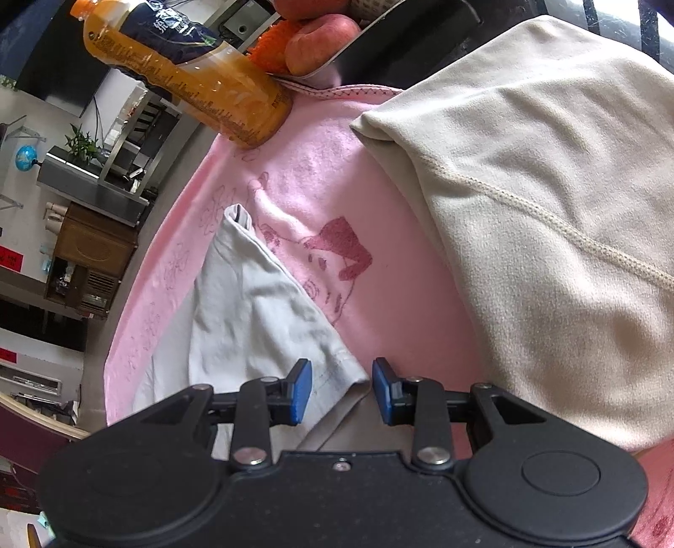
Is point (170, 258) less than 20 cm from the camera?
Nope.

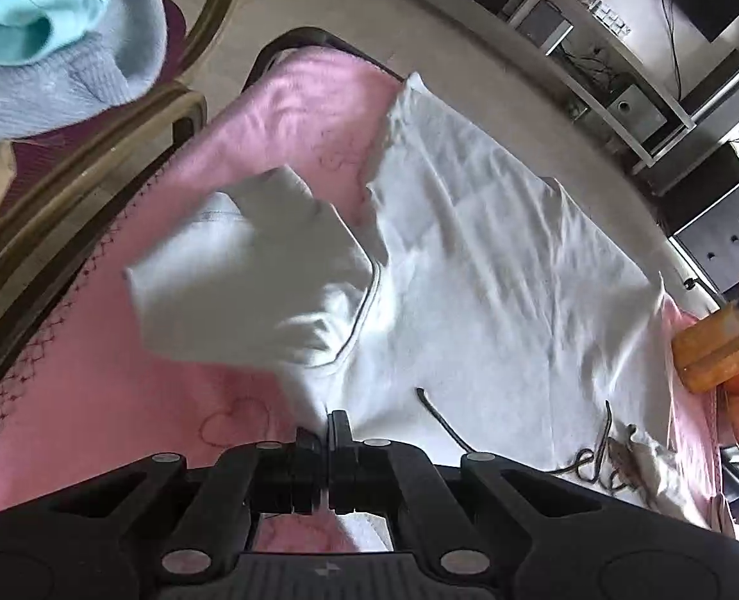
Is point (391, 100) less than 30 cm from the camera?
Nope.

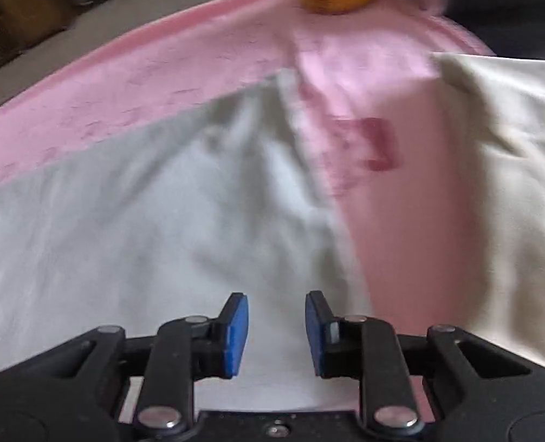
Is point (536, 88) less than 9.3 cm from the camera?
Nope.

